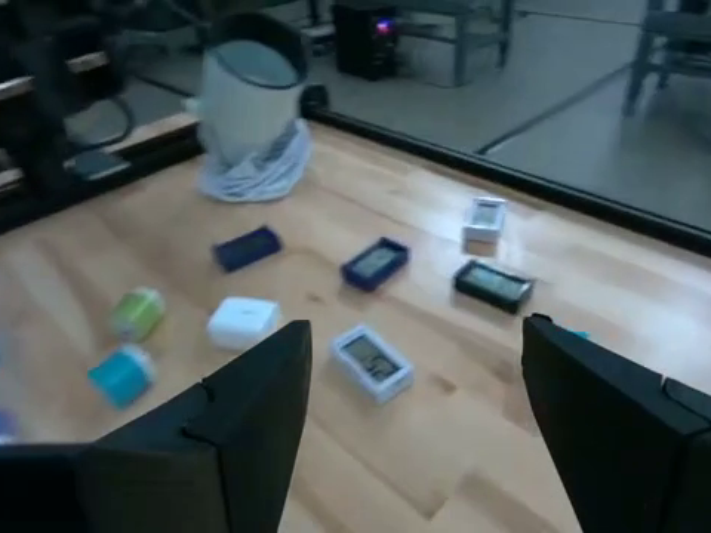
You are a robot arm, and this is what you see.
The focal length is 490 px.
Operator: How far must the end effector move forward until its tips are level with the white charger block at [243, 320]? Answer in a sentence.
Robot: Along the gripper's pointing direction, the white charger block at [243, 320] lies ahead of the fingertips by 24 centimetres.
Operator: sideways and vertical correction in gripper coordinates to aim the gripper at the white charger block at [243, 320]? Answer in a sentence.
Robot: The sideways and vertical offset from the gripper's axis to the white charger block at [243, 320] is 12 centimetres left and 12 centimetres down.
